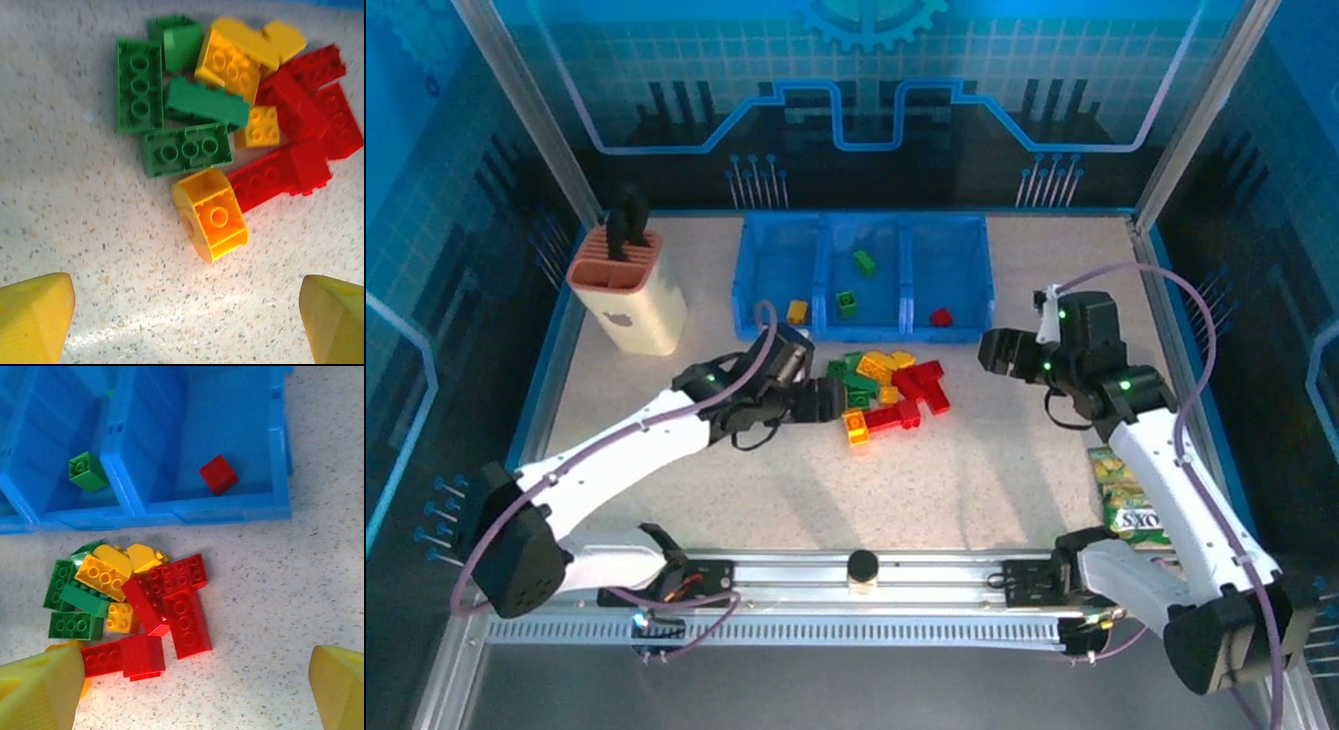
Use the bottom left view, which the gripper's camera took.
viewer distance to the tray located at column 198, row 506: 28 centimeters
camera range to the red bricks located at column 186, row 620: 29 centimeters
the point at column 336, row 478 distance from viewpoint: 29 centimeters
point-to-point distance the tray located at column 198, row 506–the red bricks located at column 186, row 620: 11 centimeters
